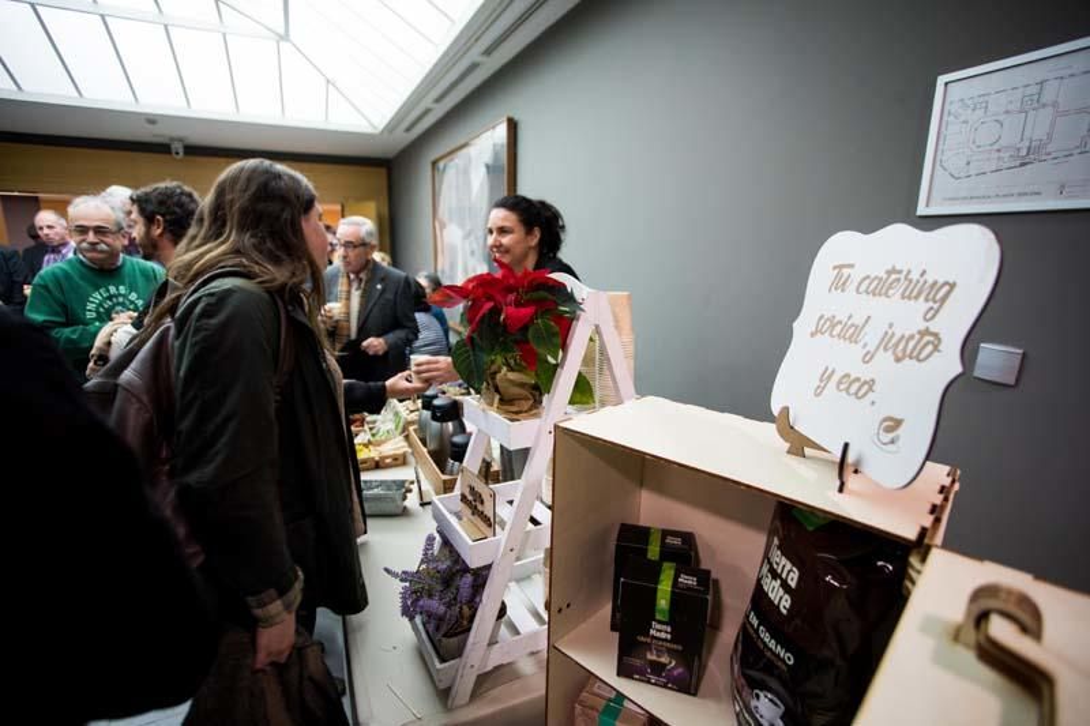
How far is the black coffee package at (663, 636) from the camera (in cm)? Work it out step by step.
Endpoints: (667, 562), (668, 690)
Actual size ≈ 20.8 cm
Size in the image = √((668 − 667)² + (690 − 562)²) = 128 px
Focal length ≈ 480 px
Distance = focal length × actual size ÷ size in the image = 480 × 20.8 ÷ 128 = 78.0 cm
